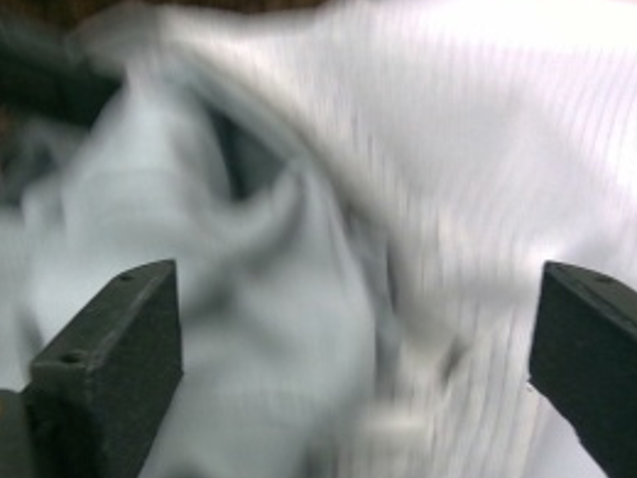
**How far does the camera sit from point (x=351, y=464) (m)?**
0.163 m from the camera.

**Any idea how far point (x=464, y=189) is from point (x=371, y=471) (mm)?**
About 143 mm, straight-line.

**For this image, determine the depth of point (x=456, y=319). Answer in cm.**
About 20.2 cm.

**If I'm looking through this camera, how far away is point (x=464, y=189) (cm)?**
Its depth is about 25.5 cm.

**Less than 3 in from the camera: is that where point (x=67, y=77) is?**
Nope

